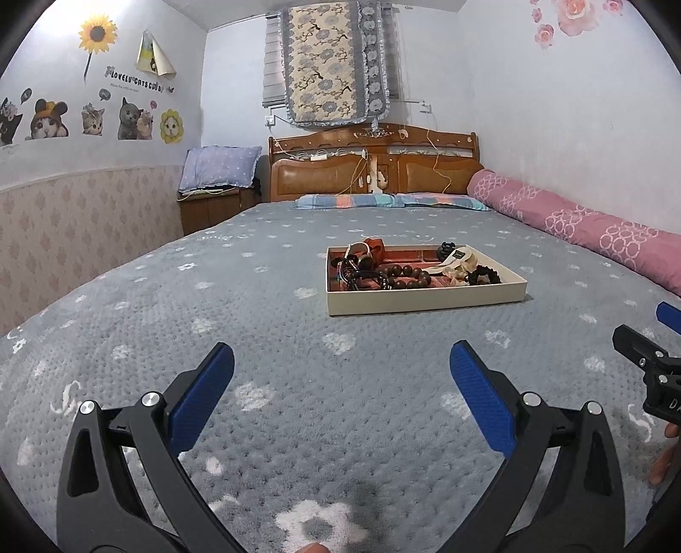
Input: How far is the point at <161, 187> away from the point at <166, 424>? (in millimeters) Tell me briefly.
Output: 2129 millimeters or so.
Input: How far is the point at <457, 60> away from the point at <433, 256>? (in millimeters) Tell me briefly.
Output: 2359 millimeters or so.
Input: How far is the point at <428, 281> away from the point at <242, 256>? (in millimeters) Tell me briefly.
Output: 452 millimeters or so.
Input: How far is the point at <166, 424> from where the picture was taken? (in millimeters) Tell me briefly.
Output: 56 millimeters or so.
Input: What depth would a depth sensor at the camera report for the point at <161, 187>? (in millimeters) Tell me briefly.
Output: Roughly 1596 millimeters from the viewpoint.
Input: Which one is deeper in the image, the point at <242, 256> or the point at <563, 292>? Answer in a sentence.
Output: The more distant is the point at <242, 256>.
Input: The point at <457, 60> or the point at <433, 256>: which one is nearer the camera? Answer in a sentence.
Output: The point at <433, 256> is in front.
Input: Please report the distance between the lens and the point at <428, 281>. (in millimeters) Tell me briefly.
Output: 432 millimeters or so.
